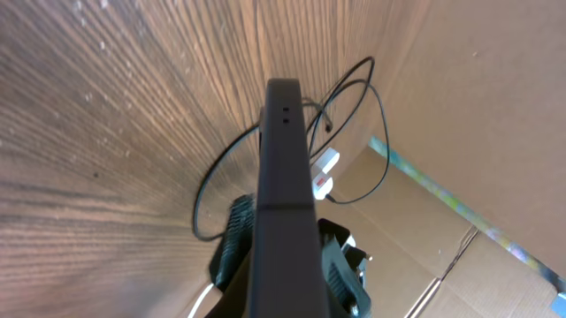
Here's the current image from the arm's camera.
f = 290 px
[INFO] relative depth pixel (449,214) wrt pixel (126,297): 60.4 centimetres
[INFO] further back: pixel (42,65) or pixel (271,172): Pixel (42,65)
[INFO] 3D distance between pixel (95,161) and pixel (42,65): 7.0 centimetres
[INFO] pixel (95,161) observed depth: 17.9 centimetres
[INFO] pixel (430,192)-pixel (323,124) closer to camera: Pixel (323,124)
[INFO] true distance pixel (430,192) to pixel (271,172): 102.5 centimetres
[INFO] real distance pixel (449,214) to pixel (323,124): 70.9 centimetres
